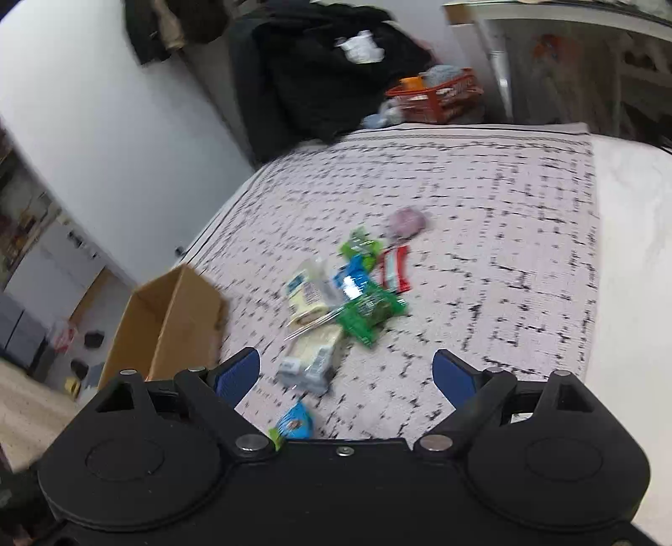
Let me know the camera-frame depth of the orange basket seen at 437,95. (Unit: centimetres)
50.0 centimetres.
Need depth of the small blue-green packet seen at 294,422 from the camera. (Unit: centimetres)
25.7 centimetres.
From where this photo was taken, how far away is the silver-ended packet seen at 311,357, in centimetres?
29.8 centimetres.
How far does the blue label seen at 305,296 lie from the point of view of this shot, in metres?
0.329 metres.
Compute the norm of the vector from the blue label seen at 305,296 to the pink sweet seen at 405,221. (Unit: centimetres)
14.9 centimetres.
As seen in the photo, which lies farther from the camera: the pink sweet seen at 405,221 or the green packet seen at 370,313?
The pink sweet.
